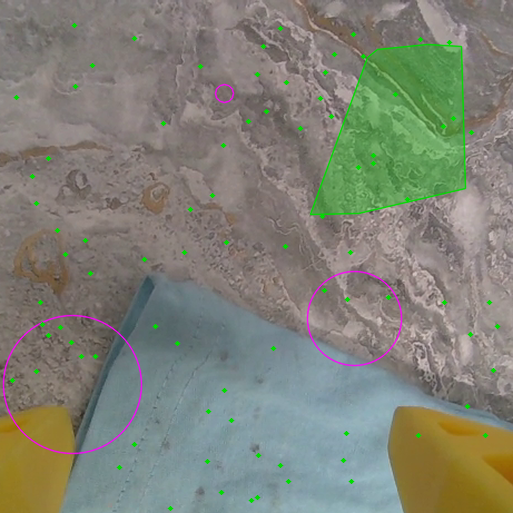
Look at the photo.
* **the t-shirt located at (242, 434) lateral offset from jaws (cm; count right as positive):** +0.3
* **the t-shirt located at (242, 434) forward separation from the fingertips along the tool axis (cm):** 2.5
